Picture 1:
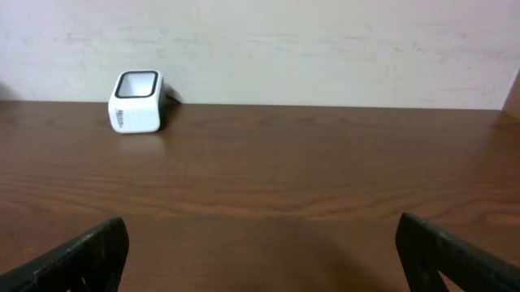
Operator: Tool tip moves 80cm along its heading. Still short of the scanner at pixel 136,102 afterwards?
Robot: no
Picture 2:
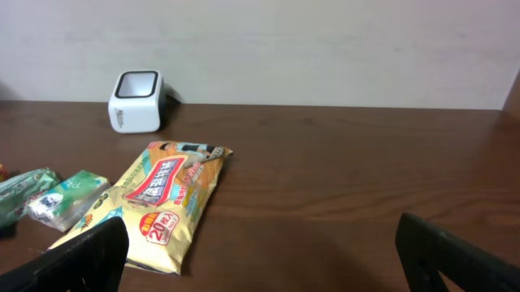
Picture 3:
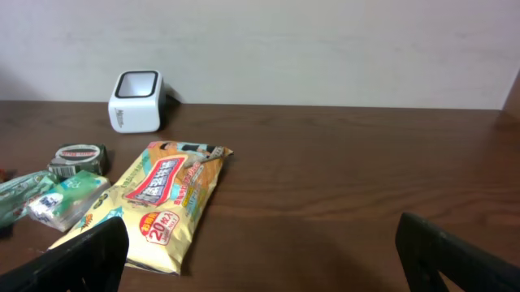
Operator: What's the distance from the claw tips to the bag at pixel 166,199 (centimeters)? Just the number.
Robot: 21.9
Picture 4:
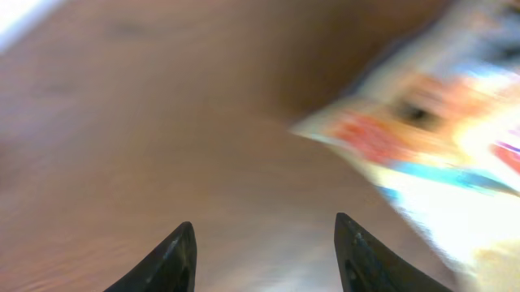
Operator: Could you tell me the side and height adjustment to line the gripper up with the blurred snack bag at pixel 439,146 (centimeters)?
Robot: right 11.4, up 0.2
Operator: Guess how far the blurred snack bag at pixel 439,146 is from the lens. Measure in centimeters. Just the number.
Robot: 16.4
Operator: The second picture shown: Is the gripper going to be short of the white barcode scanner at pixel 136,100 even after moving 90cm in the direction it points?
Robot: no
